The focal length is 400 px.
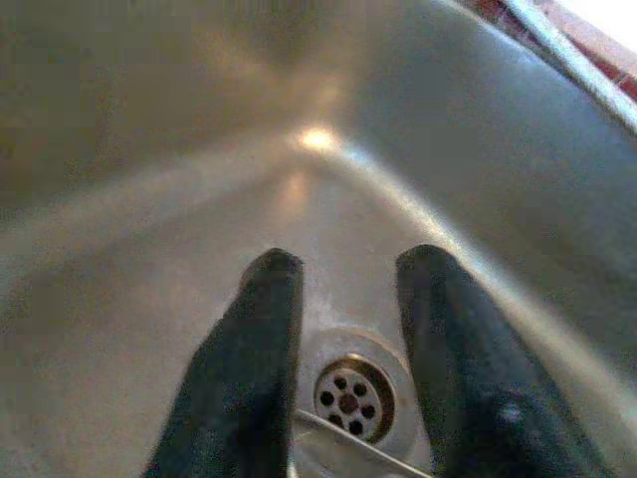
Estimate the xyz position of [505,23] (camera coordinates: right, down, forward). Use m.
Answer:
(0.108, -0.121, 0.227)

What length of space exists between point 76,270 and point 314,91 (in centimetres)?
18.9

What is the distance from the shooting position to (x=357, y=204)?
309mm

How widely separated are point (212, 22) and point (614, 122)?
216 mm

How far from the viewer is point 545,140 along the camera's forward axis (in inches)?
9.09

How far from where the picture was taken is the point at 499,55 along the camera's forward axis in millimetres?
230

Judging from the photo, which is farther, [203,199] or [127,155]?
[203,199]

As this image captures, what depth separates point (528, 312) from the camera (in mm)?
279

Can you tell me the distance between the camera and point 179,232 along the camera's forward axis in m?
0.248

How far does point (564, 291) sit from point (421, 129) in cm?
14.4

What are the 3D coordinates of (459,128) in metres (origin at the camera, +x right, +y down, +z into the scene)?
(0.093, -0.069, 0.261)

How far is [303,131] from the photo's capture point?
303 millimetres

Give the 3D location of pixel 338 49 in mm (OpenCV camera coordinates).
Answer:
(14, -122, 262)

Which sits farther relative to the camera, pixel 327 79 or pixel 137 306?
pixel 327 79

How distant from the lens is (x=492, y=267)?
11.27 inches

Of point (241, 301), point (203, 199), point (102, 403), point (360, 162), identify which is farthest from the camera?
point (360, 162)

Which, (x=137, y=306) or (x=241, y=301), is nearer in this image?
(x=241, y=301)

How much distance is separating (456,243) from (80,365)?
0.818 ft

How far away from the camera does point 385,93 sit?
0.915ft

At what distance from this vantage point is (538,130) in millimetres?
231

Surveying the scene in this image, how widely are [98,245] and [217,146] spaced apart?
0.318 feet

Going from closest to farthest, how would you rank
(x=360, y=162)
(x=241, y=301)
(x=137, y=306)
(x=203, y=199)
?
(x=241, y=301), (x=137, y=306), (x=203, y=199), (x=360, y=162)

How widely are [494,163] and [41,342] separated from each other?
0.278 meters
